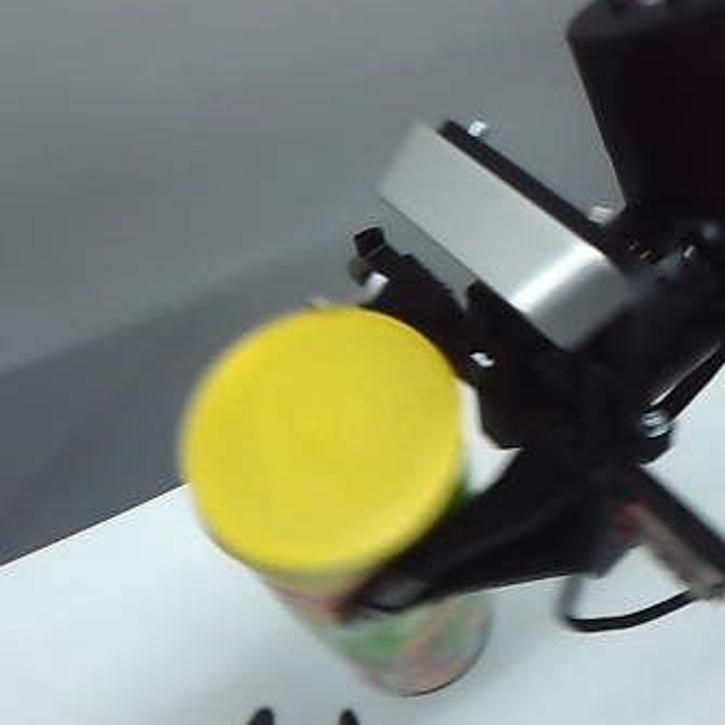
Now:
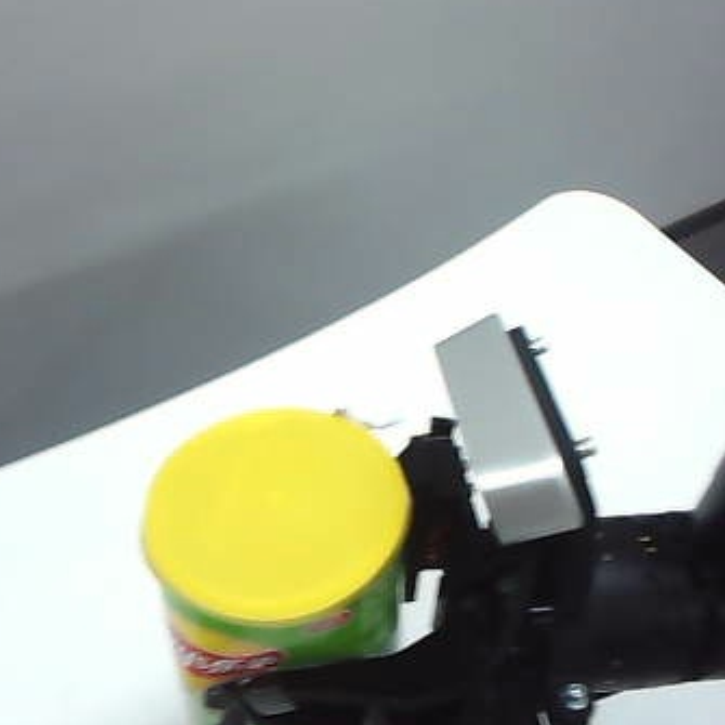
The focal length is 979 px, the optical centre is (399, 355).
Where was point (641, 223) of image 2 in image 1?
hidden
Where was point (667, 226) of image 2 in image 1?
hidden
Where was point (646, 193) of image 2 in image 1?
hidden
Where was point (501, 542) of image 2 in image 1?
moved
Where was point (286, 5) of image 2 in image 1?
[311, 65]
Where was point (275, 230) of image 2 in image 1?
[304, 284]
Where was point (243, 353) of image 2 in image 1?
hidden
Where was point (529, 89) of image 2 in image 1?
[552, 136]
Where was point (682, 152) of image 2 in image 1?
hidden
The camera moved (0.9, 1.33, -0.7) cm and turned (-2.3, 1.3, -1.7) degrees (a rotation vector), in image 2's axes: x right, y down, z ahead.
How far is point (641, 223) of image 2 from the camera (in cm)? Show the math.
Match in image 1: hidden, so can't triangulate
Depth ≈ 72.9 cm
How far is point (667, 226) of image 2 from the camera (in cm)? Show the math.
Match in image 1: hidden, so can't triangulate
Depth ≈ 173.9 cm
